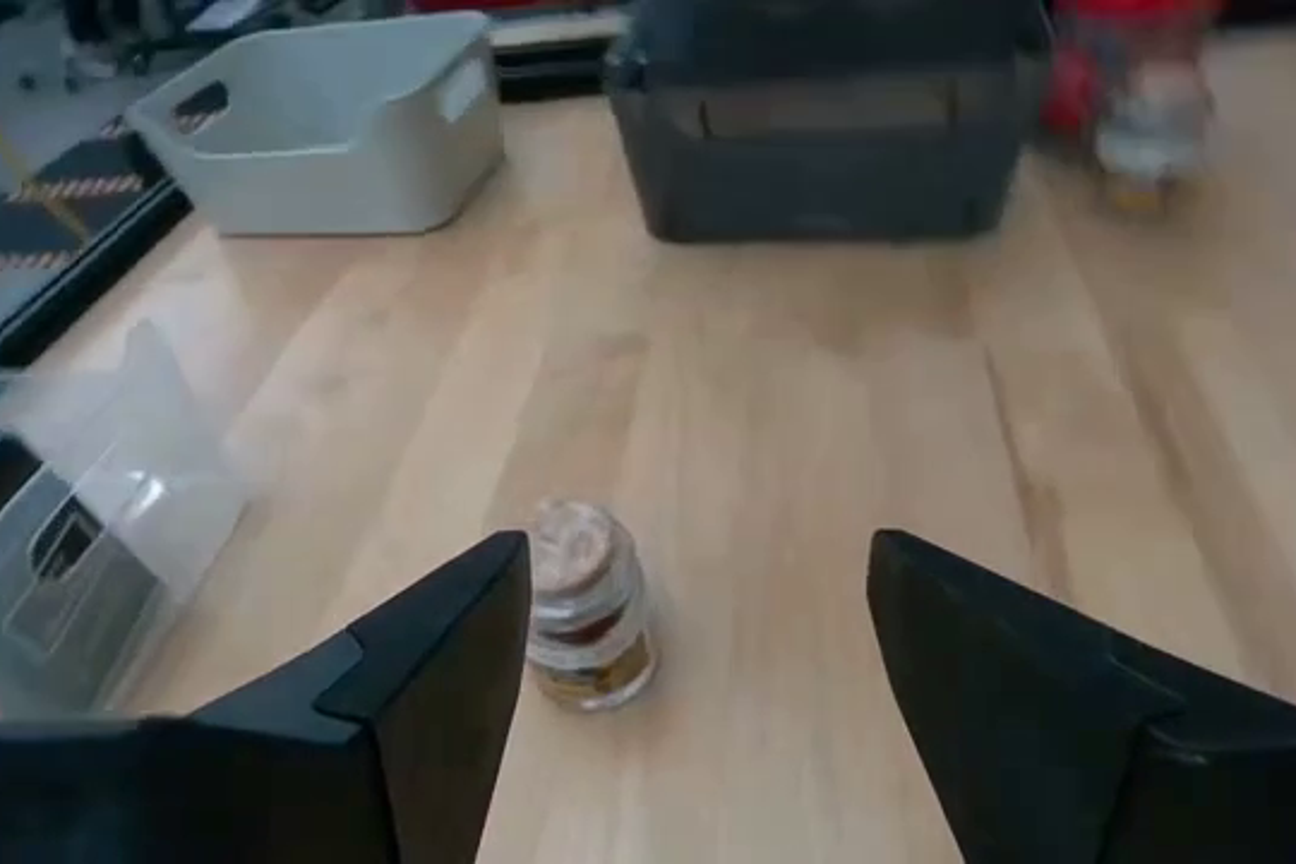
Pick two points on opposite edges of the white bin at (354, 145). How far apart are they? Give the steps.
True span ≈ 20.6 cm
Edges: (151, 150), (497, 116)
Span in the image = √((497 - 151)² + (150 - 116)²) = 348 px
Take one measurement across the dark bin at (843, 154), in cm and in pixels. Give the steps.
True span ≈ 18.0 cm
Edges: (622, 137), (1032, 119)
Span in the image = √((1032 - 622)² + (137 - 119)²) = 410 px
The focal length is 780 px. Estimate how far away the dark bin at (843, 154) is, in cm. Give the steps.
Distance = focal length · true span / span in the image = 780 · 18.0 / 410 = 34.2 cm
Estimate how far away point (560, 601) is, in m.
0.202
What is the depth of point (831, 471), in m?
0.285
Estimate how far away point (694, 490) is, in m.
0.288
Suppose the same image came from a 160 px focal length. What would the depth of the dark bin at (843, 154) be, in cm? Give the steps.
Distance = focal length · true span / span in the image = 160 · 18.0 / 410 = 7.0 cm
